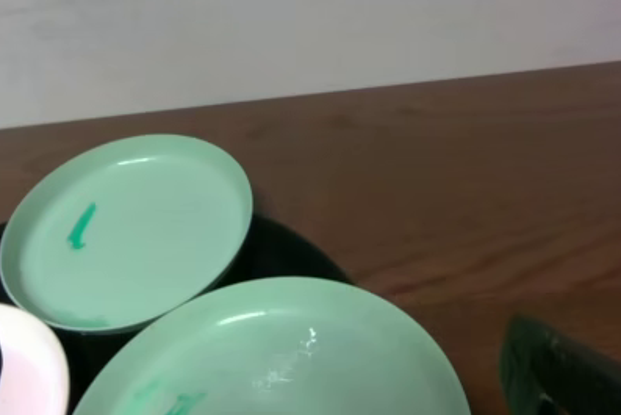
The back plate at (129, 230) sideways from the fingers: how far?
Estimate: 0.087 m left.

How far back from the lens is the back plate?
Roughly 0.387 m.

